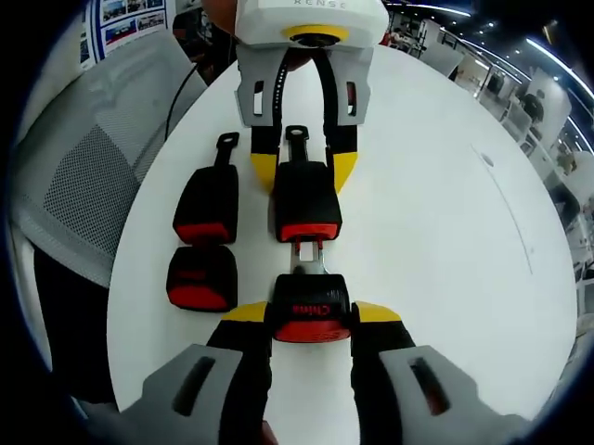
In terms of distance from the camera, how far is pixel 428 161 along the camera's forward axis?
9.66 inches

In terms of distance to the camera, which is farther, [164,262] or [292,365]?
[164,262]

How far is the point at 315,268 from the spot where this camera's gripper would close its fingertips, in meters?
0.033

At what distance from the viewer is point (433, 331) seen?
0.126 meters

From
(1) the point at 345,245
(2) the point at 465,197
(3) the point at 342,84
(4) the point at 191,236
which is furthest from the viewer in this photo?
(2) the point at 465,197

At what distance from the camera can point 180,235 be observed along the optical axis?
5.19 inches

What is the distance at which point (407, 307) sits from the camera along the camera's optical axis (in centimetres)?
13.9

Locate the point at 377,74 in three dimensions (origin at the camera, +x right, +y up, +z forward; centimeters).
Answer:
(20.5, 40.2, 39.8)

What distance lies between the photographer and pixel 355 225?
178 mm

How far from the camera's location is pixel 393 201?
0.649 feet

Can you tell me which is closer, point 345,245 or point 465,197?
point 345,245

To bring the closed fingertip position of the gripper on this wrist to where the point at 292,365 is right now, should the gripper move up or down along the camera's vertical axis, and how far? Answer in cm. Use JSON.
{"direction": "down", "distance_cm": 4.2}

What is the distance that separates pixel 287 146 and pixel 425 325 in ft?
0.778

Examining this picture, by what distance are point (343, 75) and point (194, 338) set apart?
0.722 feet

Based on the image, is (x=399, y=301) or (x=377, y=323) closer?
(x=377, y=323)

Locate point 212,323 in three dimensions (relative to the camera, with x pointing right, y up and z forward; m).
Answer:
(-0.069, -0.078, 0.124)

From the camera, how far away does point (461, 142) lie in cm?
29.3

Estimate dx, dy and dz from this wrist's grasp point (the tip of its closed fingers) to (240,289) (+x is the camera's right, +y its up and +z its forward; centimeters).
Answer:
(-5.2, 0.9, 1.5)

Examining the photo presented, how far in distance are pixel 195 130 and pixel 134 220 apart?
165mm

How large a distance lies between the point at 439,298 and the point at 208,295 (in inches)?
7.69

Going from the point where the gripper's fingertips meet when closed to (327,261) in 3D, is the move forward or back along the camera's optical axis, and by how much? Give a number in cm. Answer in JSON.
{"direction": "forward", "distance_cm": 3.2}

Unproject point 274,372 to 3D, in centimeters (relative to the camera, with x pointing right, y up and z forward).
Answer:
(-2.0, -10.8, 10.9)

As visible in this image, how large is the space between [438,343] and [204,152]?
33.4 cm

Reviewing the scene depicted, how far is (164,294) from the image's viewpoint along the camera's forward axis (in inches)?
5.08

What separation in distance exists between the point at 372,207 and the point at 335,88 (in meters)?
0.121

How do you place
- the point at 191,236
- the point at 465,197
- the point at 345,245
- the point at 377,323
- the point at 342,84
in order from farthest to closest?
1. the point at 465,197
2. the point at 345,245
3. the point at 191,236
4. the point at 342,84
5. the point at 377,323

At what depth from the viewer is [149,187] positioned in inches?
7.30
